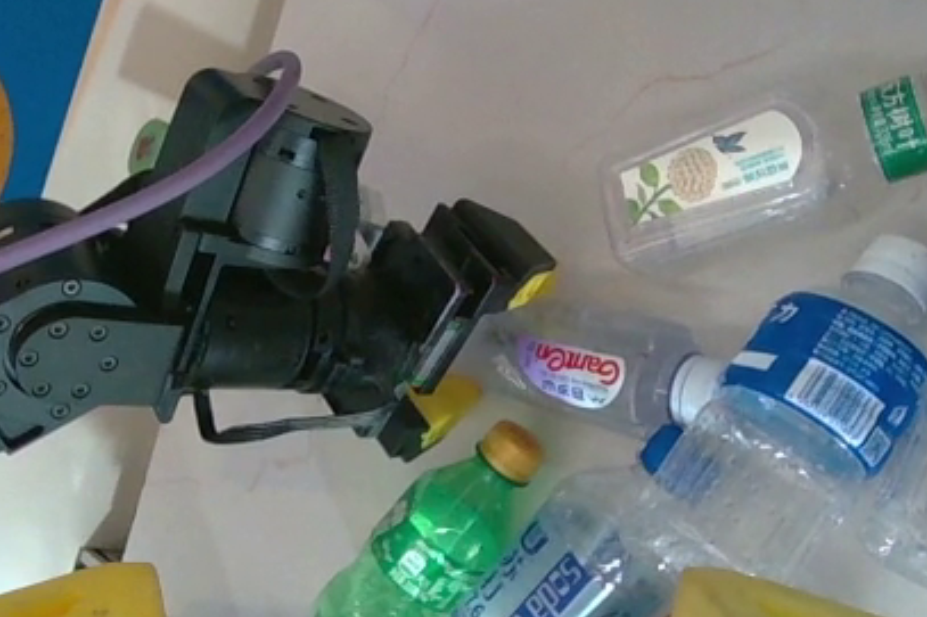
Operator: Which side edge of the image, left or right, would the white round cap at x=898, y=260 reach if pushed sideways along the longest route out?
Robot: Left.
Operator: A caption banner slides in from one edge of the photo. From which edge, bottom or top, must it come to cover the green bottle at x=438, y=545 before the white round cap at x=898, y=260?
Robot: Bottom.
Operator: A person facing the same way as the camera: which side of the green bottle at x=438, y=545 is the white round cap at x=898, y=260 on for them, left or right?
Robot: Right.
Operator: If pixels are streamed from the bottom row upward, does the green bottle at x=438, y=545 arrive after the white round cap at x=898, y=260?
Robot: No.
